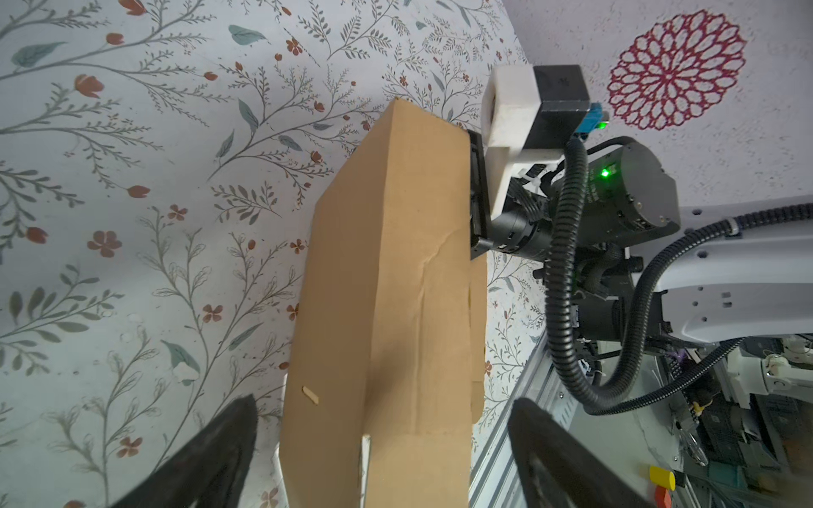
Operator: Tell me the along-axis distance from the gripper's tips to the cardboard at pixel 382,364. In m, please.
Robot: Counting only the direction the gripper points, the cardboard at pixel 382,364 is ahead of the jaw tips by 0.020 metres.
